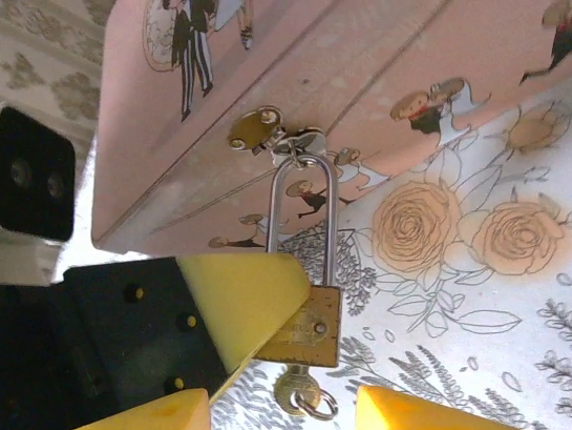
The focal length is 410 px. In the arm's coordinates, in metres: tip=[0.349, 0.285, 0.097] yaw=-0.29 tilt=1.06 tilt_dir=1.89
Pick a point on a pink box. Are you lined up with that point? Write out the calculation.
Pink box: at (359, 63)
Spot straight below the gripper: (447, 403)
Error right in the picture ≈ 0.022 m (as if seen from straight overhead; perspective puts the point's pixel left of the landing spot)
Error up in the picture ≈ 0.095 m
Picture right, in the arm's axes = (cos(yaw), sin(yaw)) = (cos(-0.29), sin(-0.29)) = (0.958, -0.286)
Picture up, in the arm's axes = (-sin(yaw), cos(yaw)) = (0.286, 0.958)
Move = error right · picture right + error up · picture up = 0.022 · (0.958, -0.286) + 0.095 · (0.286, 0.958) = (0.048, 0.085) m
Goal = tip + move = (0.349, 0.285) + (0.048, 0.085) = (0.397, 0.370) m
Distance to move = √(0.048² + 0.085²) = 0.098 m
Lined up (within 0.02 m)? 0.098 ≥ 0.02, so no
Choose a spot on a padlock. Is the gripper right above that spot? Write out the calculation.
Padlock: at (309, 327)
Spot straight below the gripper: (447, 403)
Error right in the picture ≈ -0.015 m
Error up in the picture ≈ 0.024 m
Picture right, in the arm's axes = (cos(yaw), sin(yaw)) = (cos(-0.29), sin(-0.29)) = (0.958, -0.286)
Picture up, in the arm's axes = (-sin(yaw), cos(yaw)) = (0.286, 0.958)
Move = error right · picture right + error up · picture up = -0.015 · (0.958, -0.286) + 0.024 · (0.286, 0.958) = (-0.008, 0.027) m
Goal = tip + move = (0.349, 0.285) + (-0.008, 0.027) = (0.341, 0.312) m
Distance to move = √((-0.008)² + 0.027²) = 0.028 m
Lined up (within 0.02 m)? 0.028 ≥ 0.02, so no
